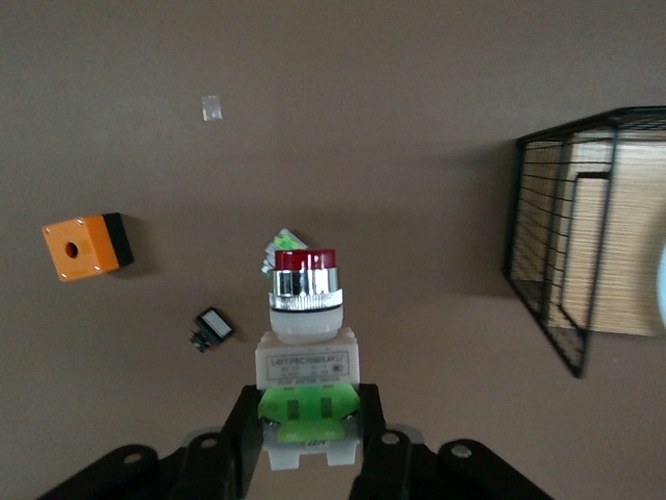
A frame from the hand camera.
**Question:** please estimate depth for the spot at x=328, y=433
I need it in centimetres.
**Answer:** 14.0 centimetres

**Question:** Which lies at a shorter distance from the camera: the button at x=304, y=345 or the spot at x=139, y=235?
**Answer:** The button at x=304, y=345

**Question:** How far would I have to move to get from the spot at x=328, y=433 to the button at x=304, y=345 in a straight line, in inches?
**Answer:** 1.2 inches

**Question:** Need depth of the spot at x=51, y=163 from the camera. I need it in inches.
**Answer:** 23.1 inches

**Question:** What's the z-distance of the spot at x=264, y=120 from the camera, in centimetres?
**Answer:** 50.3 centimetres

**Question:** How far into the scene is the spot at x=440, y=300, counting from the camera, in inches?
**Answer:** 19.9 inches

